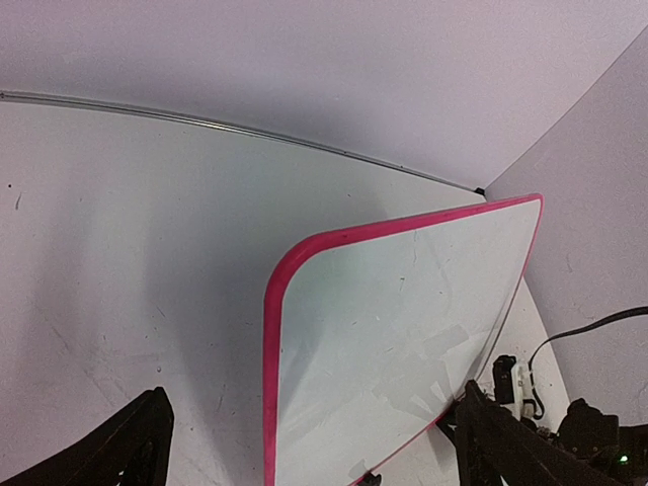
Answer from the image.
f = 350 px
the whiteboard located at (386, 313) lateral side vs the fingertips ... right
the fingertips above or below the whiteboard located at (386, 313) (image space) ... below
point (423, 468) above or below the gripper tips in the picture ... below
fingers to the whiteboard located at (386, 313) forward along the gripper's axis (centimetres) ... 8.8
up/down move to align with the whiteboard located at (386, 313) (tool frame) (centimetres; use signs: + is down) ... 3.1
